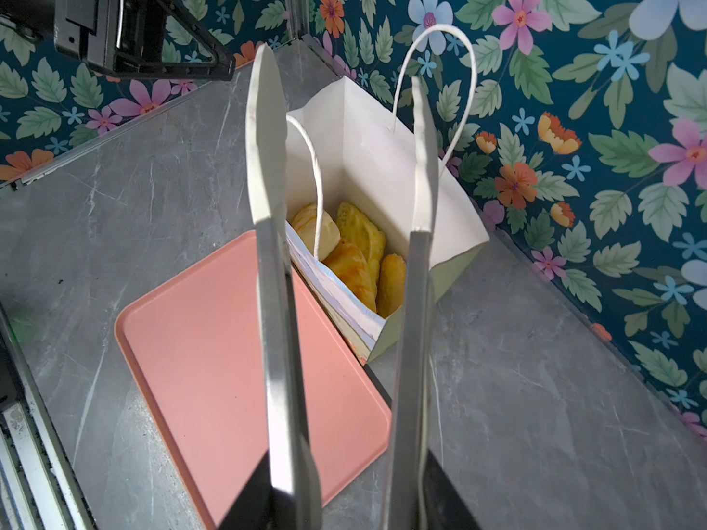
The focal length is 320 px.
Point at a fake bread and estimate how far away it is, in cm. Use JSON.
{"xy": [354, 250], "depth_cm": 43.7}
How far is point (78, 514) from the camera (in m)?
0.411
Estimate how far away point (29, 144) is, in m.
0.610
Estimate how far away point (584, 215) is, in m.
0.464
